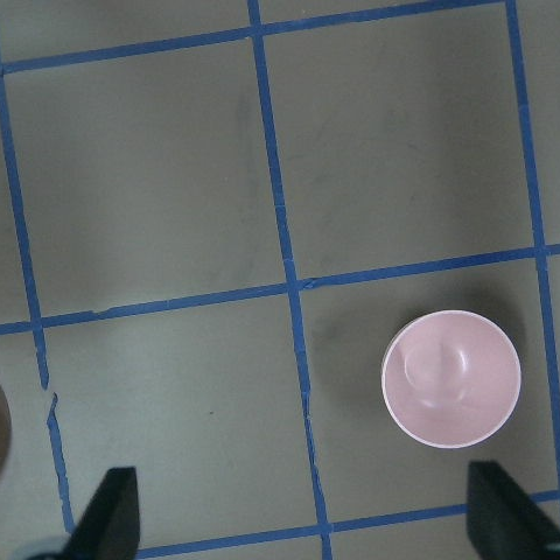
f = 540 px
1. Would a ruler show the plate @ (452, 368) as wider than 20 cm?
Nope.
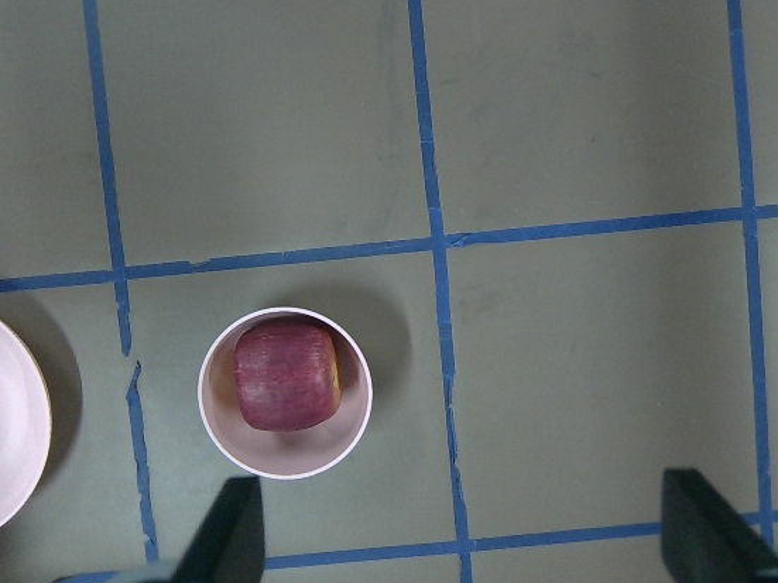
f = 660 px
2. Would a ruler show the apple as wider than 3 cm?
Yep.
